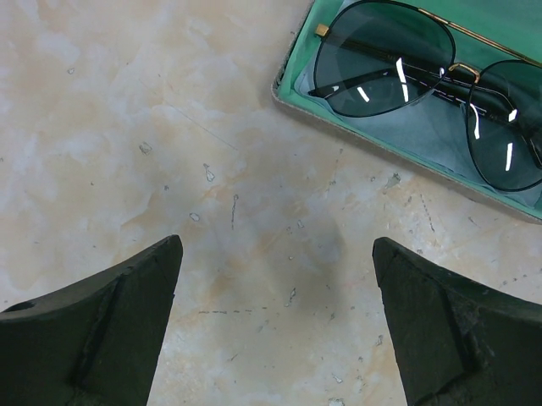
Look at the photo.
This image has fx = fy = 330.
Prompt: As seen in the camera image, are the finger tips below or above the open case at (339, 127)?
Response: below

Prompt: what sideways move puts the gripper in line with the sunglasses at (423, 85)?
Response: 0.072 m right

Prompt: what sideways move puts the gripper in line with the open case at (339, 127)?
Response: 0.031 m right

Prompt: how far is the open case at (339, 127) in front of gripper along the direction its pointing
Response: 0.055 m

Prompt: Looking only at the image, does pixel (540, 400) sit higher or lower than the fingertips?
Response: lower

